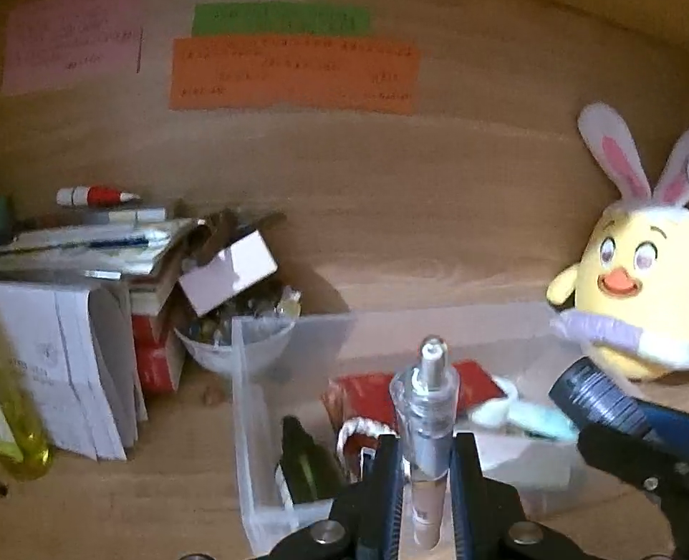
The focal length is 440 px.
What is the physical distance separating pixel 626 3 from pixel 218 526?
1.612 feet

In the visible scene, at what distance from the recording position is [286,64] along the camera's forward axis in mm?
332

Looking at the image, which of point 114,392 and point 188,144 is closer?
point 114,392

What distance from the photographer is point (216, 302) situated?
0.33m

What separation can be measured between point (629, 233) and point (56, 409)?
487 mm

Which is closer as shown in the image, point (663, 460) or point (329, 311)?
point (663, 460)

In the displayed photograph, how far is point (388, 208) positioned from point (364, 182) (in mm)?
34

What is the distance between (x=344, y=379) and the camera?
12.41 inches

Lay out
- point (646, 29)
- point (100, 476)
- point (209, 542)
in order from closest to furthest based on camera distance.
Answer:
point (209, 542), point (100, 476), point (646, 29)

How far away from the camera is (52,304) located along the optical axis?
0.22 metres

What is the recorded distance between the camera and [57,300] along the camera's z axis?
0.719 ft

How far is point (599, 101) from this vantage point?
1.209 ft

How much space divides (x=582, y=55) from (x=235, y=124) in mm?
328

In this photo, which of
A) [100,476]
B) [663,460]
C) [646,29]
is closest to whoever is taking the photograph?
[663,460]

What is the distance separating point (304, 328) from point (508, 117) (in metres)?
0.27

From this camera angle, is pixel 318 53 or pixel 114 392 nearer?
pixel 114 392

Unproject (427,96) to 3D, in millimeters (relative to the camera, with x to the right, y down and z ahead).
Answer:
(66, -163, 358)

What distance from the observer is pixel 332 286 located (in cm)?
42.3

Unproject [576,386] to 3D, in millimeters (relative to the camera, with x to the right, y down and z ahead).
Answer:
(94, 42, 156)

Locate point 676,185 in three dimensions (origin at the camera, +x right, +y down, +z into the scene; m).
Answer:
(0.320, -0.107, 0.339)

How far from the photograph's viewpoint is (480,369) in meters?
0.33

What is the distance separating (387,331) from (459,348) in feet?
0.22

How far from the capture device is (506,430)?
29.2cm
